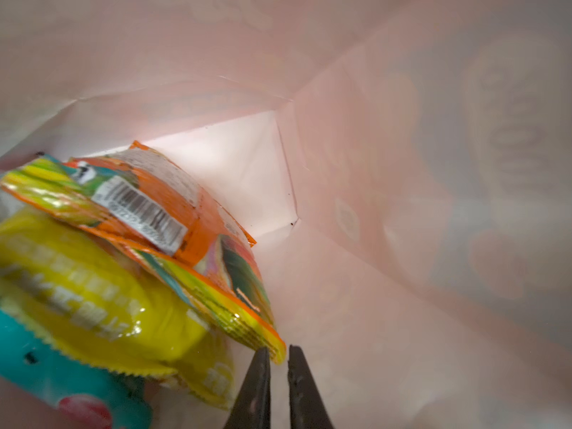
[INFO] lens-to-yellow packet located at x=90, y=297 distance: 3.4 inches.
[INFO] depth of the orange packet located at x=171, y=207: 4.6 inches.
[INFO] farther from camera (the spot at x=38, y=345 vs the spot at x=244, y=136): The spot at x=244, y=136.
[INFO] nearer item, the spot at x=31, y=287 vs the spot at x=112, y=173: The spot at x=31, y=287.
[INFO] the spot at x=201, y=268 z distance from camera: 4.2 inches.
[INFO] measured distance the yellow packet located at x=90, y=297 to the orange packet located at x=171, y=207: 1.9 inches.
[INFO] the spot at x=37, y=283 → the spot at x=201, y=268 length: 2.1 inches.
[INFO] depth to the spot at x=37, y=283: 3.1 inches.
